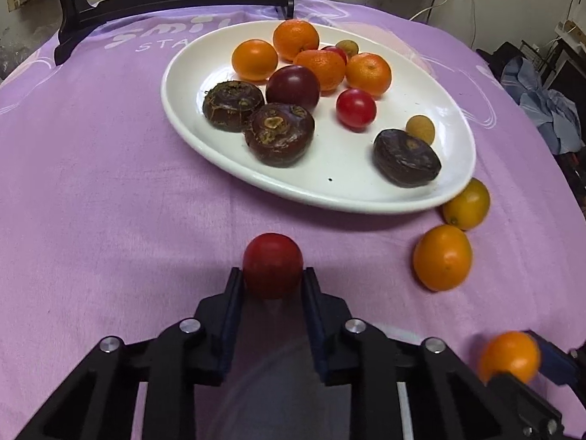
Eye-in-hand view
Operator: For grasp planning: is the width of the cherry tomato near <271, 266> more than 6 cm?
Robot: no
Operator: In which direction, left or right, would the dark wrinkled fruit near <403, 157> need to slide to be horizontally centred in this wrist-camera image?
Robot: left
Operator: Is the cherry tomato near <271, 266> positioned on the right or on the left of the dark wrinkled fruit near <403, 157>, as seen in the image?
Robot: left
